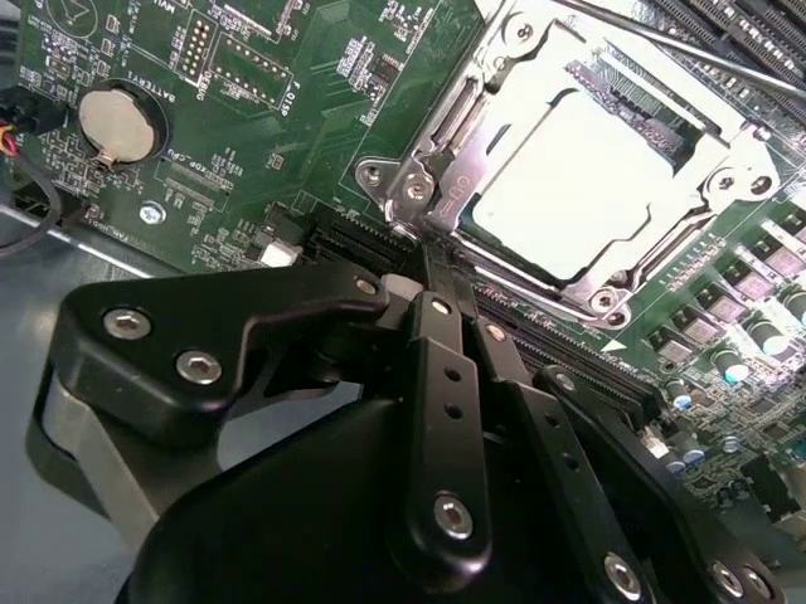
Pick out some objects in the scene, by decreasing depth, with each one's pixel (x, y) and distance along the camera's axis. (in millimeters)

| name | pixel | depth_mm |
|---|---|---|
| silver cylindrical capacitor | [671, 461] | 196 |
| silver cylindrical capacitor | [731, 444] | 196 |
| silver cylindrical capacitor | [678, 394] | 176 |
| silver cylindrical capacitor | [729, 365] | 166 |
| silver cylindrical capacitor | [767, 337] | 158 |
| silver cylindrical capacitor | [795, 302] | 157 |
| green motherboard | [266, 105] | 134 |
| black cable connector | [28, 111] | 127 |

